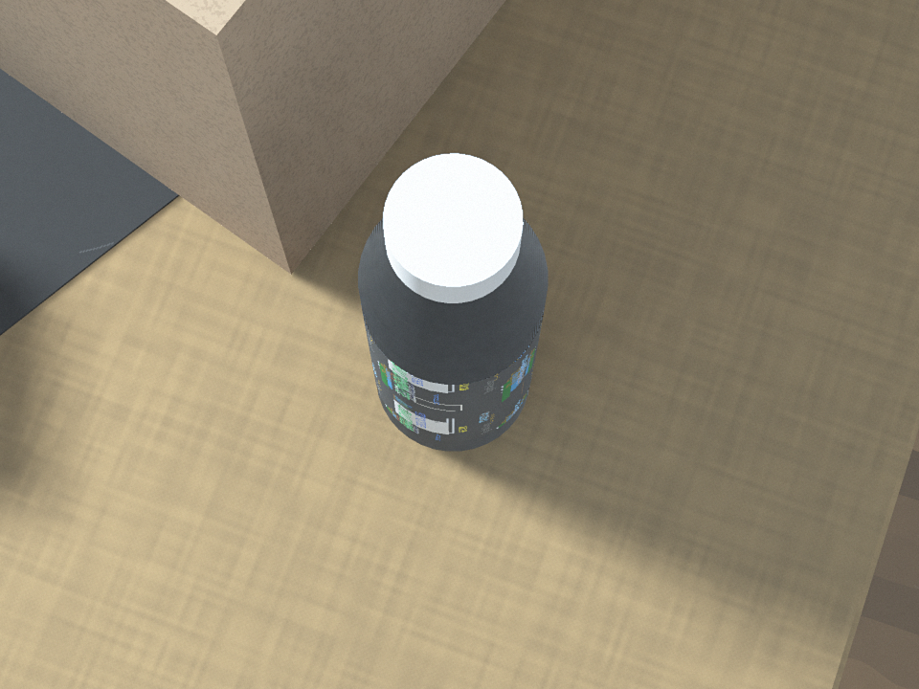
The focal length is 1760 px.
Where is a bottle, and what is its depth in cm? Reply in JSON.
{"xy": [453, 302], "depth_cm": 38.5}
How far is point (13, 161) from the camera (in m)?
0.53
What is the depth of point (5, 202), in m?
0.53
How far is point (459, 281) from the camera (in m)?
0.37
